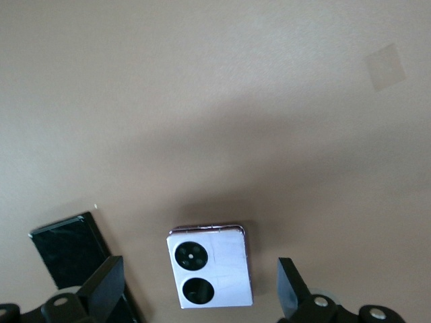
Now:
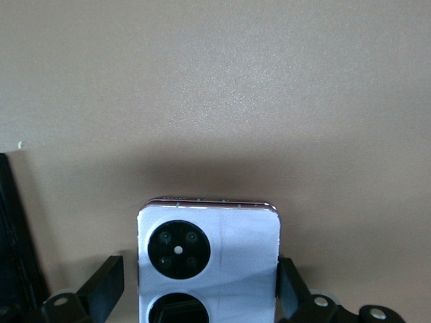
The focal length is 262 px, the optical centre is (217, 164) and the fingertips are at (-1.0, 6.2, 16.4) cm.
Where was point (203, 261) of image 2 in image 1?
[204, 260]
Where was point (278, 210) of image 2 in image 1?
[245, 228]
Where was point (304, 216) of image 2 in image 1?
[261, 229]
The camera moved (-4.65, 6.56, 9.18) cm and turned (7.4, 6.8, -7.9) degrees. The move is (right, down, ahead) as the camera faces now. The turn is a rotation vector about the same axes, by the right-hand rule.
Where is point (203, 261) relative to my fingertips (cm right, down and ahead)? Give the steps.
Same point in image 1: (204, 260)
Lens distortion: small
With the camera's turn undone = (204, 260) rotated by (-7.4, -6.8, 7.9) degrees = (154, 297)
Shift in x = 154 - 203 = -49 px
Pixels from centre = 154 - 217 = -63 px
Depth = (focal length * move right - pixels from centre * move ahead) / shift = (262 * (-4.65) - (-63) * 9.18) / (-49) = (-1218.3 - (-578.34)) / (-49) = -639.96 / (-49) = 13.1 cm
Right of the camera = (x - centre x) * depth / focal length = (203 - 217) * 13.1 / 262 = -0.7 cm
Down from the camera = (y - centre y) * depth / focal length = (261 - 164) * 13.1 / 262 = 4.9 cm
From the fingertips = (right, down, depth) - fingertips = (-0.7, 4.9, 13.1) - (-1.0, 6.2, 16.4) = (0.3, -1.3, -3.3) cm
Is that point where the fingertips would close? maybe
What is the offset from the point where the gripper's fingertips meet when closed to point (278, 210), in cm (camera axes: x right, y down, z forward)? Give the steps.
Same point in image 1: (245, 228)
Lens distortion: small
With the camera's turn undone = (245, 228) rotated by (-7.4, -6.8, 7.9) degrees = (203, 266)
Shift in x = 203 - 278 = -75 px
Pixels from centre = 203 - 217 = -14 px
Depth = (focal length * move right - pixels from centre * move ahead) / shift = (262 * (-4.65) - (-14) * 9.18) / (-75) = (-1218.3 - (-128.52)) / (-75) = -1089.78 / (-75) = 14.5 cm
Right of the camera = (x - centre x) * depth / focal length = (278 - 217) * 14.5 / 262 = 3.4 cm
Down from the camera = (y - centre y) * depth / focal length = (210 - 164) * 14.5 / 262 = 2.5 cm
From the fingertips = (right, down, depth) - fingertips = (3.4, 2.5, 14.5) - (-1.0, 6.2, 16.4) = (4.4, -3.7, -1.9) cm
Is that point where the fingertips would close? no
